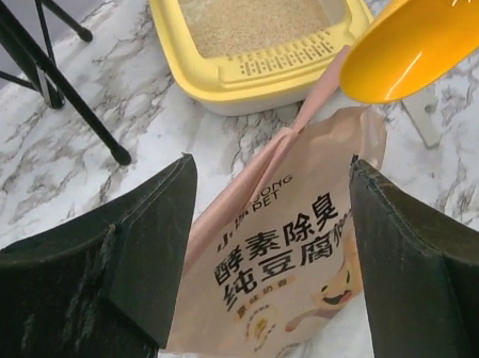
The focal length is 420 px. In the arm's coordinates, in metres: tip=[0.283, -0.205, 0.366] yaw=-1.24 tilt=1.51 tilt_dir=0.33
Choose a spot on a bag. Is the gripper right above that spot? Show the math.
Bag: pixel (271, 270)
Spot straight below the gripper: (289, 308)
Gap right in the image ≈ -0.012 m
Gap up in the image ≈ 0.016 m
Image right, in the arm's axes = (cos(yaw), sin(yaw)) = (cos(-1.24), sin(-1.24)) = (0.325, -0.946)
Image up, in the arm's axes = (-sin(yaw), cos(yaw)) = (0.946, 0.325)
Move = gap right × image right + gap up × image up = -0.012 × (0.325, -0.946) + 0.016 × (0.946, 0.325) = (0.011, 0.017) m
New position = tip + move = (0.283, -0.205) + (0.011, 0.017) = (0.294, -0.188) m
Length of the move = √(0.011² + 0.017²) = 0.02025 m
Lined up (within 0.02 m)? 0.02025 ≥ 0.02, so no
